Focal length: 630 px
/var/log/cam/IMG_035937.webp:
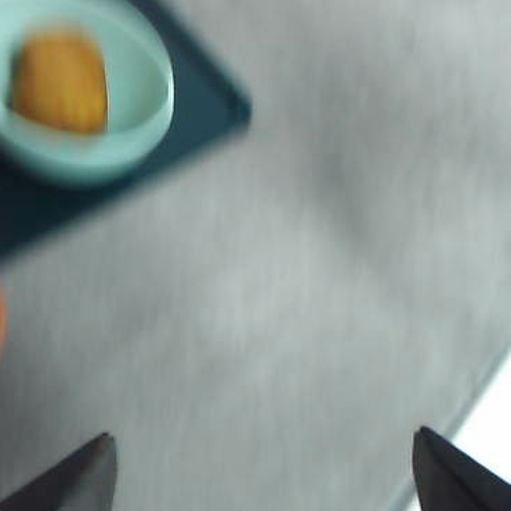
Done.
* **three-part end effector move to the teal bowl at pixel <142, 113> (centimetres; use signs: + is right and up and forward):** -7.9, 4.1, 30.5
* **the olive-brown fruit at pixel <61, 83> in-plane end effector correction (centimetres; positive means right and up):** -11.7, 6.0
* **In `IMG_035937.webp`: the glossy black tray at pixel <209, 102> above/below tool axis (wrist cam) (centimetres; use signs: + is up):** 4.4
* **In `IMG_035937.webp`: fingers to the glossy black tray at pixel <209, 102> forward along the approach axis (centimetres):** 38.1
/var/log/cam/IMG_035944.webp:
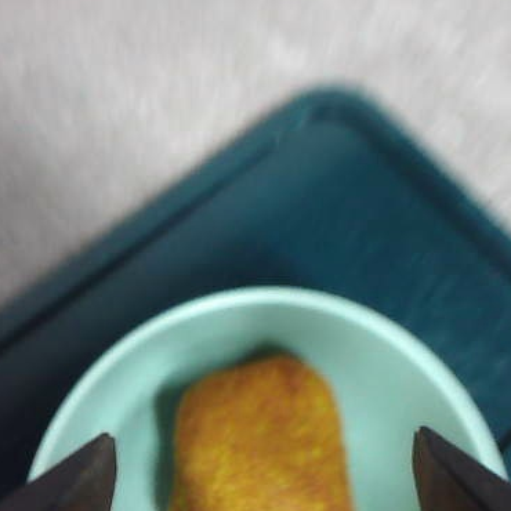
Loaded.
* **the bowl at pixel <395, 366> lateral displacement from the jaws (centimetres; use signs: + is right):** 3.7
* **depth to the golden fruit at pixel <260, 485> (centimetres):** 16.7
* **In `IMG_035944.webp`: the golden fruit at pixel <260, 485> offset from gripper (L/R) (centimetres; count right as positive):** -0.3
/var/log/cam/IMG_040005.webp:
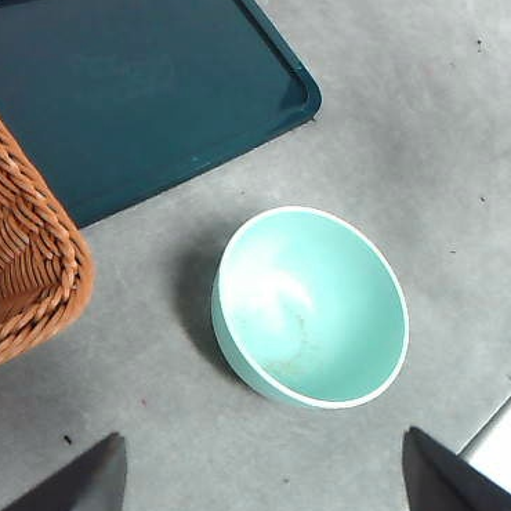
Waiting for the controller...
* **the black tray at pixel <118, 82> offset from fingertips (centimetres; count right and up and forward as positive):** -9.9, 5.9, 32.9
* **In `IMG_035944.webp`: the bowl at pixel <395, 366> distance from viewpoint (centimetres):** 18.5
